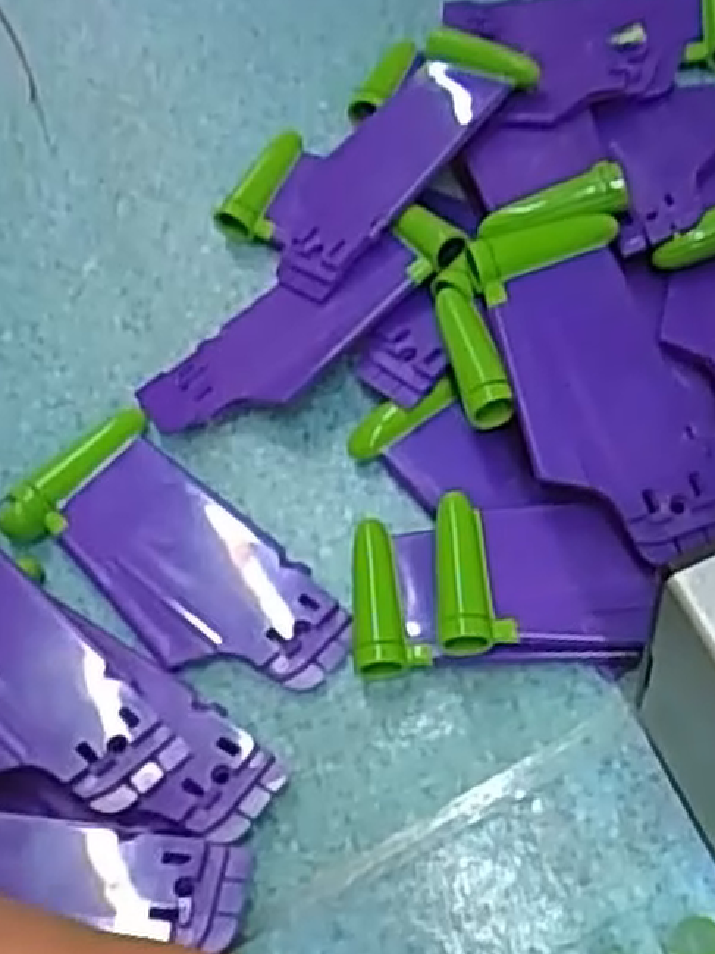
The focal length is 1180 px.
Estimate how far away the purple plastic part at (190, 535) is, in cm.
27.7
